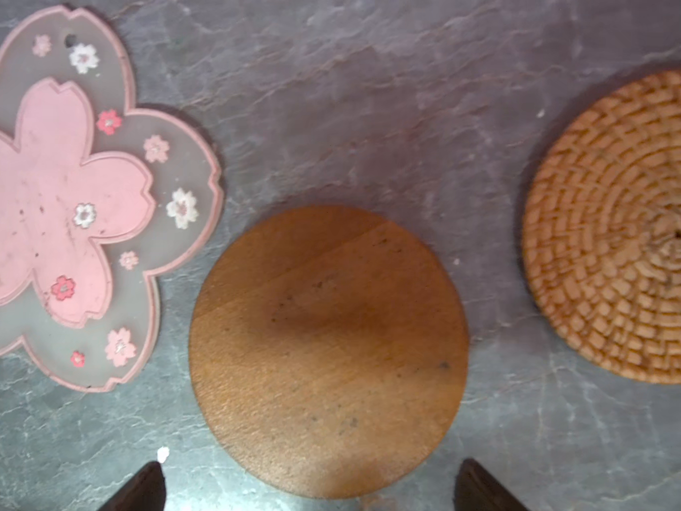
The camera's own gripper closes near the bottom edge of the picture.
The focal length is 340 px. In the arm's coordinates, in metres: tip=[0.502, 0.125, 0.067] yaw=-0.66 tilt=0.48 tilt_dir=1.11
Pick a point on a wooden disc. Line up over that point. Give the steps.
Wooden disc: pixel (327, 353)
Spot straight below the gripper: (316, 431)
Error right in the image ≈ 0.004 m
Error up in the image ≈ 0.029 m
Image right, in the arm's axes = (cos(yaw), sin(yaw)) = (cos(-0.66), sin(-0.66)) = (0.790, -0.613)
Image up, in the arm's axes = (-sin(yaw), cos(yaw)) = (0.613, 0.790)
Move = error right · image right + error up · image up = 0.004 · (0.790, -0.613) + 0.029 · (0.613, 0.790) = (0.021, 0.020) m
Target = tip + move = (0.502, 0.125) + (0.021, 0.020) = (0.523, 0.145) m
Length of the move = √(0.021² + 0.020²) = 0.029 m
Lined up to begin with (within 0.02 m)? 0.029 ≥ 0.02, so no
